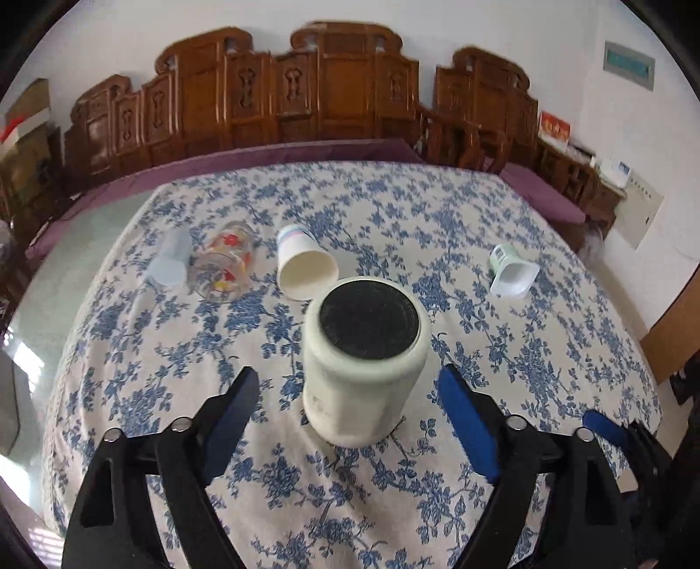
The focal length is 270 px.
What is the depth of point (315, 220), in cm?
44.1
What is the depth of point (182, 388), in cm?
23.3
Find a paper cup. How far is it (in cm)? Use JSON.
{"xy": [304, 267], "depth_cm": 29.9}
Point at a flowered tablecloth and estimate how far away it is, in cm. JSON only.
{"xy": [503, 372], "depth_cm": 26.7}
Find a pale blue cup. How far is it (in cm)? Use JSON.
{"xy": [169, 265], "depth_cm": 30.7}
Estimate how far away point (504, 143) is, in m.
0.69
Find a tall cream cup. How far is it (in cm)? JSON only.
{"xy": [363, 363], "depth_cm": 12.5}
